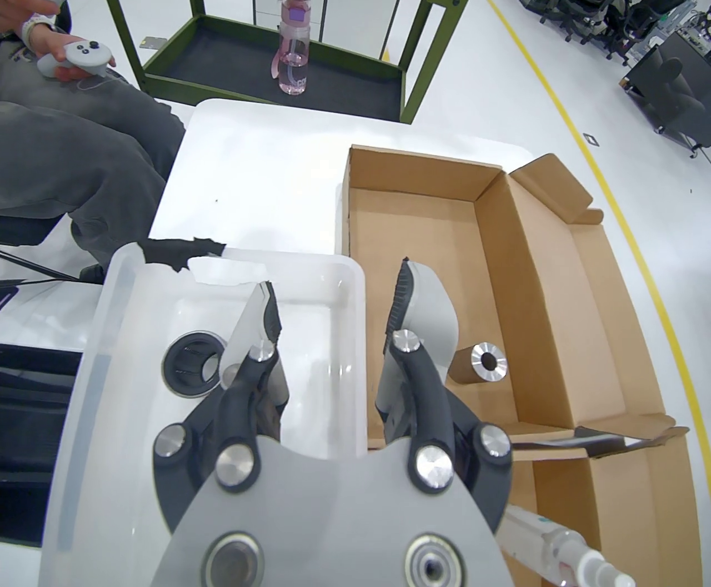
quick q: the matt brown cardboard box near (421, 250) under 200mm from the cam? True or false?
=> False.
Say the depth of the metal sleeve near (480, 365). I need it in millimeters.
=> Approximately 256mm.
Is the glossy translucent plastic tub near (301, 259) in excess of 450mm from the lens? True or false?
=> False.
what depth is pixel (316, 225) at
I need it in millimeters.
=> Approximately 354mm.
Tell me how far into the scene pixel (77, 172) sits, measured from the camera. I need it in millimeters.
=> Approximately 367mm.
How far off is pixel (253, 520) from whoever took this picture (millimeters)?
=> Approximately 49mm.
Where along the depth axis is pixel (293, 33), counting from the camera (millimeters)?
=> Approximately 606mm.
